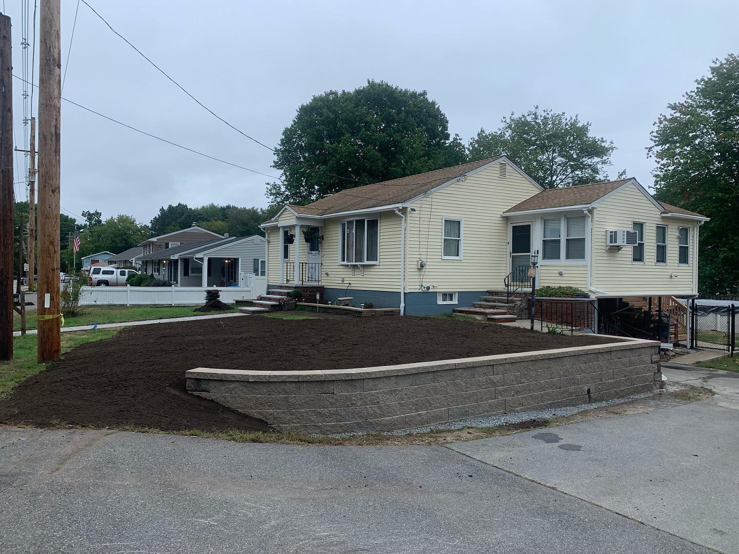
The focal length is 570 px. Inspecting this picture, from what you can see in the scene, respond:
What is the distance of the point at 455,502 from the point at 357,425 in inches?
86.9

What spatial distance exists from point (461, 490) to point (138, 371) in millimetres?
4685

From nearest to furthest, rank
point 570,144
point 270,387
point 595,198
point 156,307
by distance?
point 270,387 < point 595,198 < point 156,307 < point 570,144

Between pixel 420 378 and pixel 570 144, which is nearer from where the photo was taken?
pixel 420 378

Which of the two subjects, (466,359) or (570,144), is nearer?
(466,359)

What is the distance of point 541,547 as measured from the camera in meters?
3.84

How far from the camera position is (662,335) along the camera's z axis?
17.4m

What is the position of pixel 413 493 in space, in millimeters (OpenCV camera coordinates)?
(365, 1803, 4723)

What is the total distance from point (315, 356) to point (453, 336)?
10.2 feet

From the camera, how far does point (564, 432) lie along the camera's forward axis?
23.5ft

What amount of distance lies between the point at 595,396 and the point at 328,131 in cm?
3009

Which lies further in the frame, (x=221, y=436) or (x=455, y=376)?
(x=455, y=376)

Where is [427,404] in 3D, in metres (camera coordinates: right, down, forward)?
(0.72, 1.61, 7.13)

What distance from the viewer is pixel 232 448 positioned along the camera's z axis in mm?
5500

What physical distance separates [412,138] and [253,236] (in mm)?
12121

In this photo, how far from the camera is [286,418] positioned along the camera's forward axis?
646cm

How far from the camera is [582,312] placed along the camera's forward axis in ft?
51.2

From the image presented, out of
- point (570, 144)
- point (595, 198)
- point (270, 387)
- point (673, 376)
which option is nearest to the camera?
point (270, 387)

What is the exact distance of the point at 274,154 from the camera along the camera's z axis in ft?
127

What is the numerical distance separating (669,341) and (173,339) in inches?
606

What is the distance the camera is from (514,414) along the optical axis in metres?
7.90

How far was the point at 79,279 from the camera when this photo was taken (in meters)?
18.9

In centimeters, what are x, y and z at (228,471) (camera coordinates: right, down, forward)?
(-121, 167, 487)
